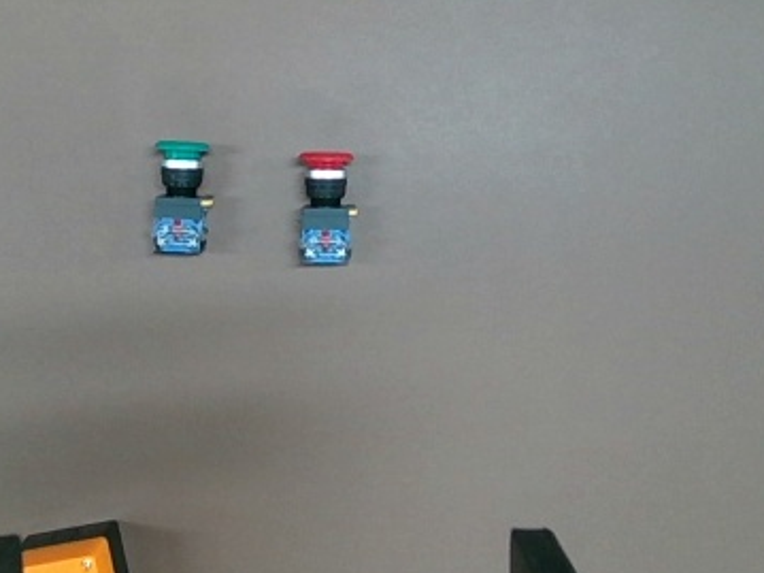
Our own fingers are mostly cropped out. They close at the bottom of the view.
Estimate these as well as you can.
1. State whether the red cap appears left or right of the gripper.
right
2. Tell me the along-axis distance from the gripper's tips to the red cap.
41.5 cm
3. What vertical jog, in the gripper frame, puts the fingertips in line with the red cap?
7.2 cm up
